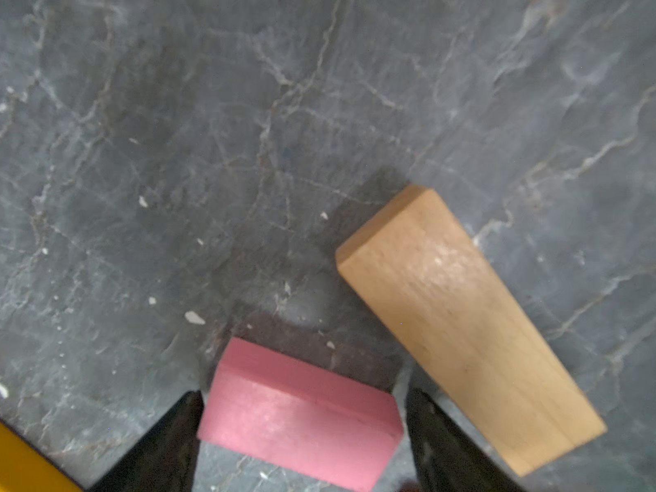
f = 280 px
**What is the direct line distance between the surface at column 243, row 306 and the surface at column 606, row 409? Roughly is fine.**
132 mm.

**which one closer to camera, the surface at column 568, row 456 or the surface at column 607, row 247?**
The surface at column 607, row 247.

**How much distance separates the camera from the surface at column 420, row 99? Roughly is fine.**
74 mm.

